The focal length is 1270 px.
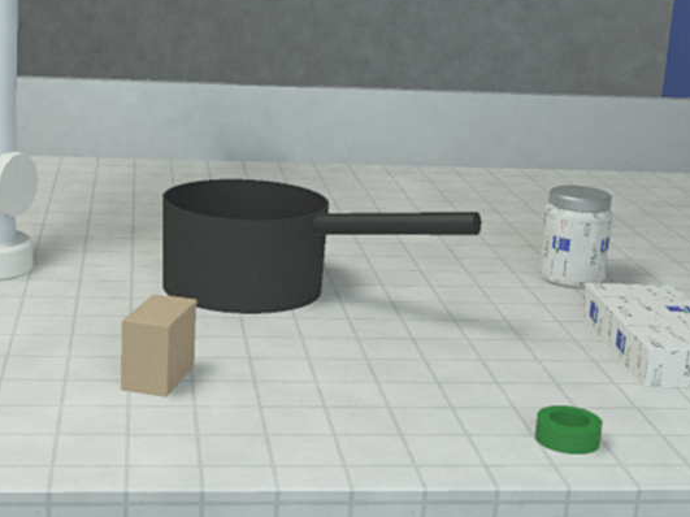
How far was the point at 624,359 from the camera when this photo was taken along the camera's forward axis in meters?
1.178

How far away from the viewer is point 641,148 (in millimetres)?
1971

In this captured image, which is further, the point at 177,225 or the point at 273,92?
the point at 273,92

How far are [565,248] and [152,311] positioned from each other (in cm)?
51.3

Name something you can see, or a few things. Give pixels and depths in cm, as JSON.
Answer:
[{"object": "jar", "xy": [576, 237], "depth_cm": 136.6}, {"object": "pot", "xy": [268, 248], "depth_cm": 122.4}, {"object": "box", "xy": [157, 344], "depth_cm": 102.3}]

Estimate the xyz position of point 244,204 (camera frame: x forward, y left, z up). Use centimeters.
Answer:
(137.6, 10.8, 5.8)

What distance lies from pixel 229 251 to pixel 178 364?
191mm

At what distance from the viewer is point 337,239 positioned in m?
1.512

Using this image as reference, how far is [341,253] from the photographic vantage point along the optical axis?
1457 mm

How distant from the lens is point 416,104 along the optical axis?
189.6 centimetres

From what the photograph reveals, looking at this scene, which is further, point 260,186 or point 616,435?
point 260,186

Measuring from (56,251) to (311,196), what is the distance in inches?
11.56

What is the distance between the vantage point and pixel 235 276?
1227 mm

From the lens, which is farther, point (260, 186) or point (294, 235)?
point (260, 186)

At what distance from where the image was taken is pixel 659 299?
125.4 cm

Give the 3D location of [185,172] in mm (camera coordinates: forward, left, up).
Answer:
(1793, 226, 122)

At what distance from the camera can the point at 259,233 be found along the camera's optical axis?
1.216 metres

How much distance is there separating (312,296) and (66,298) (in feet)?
0.800
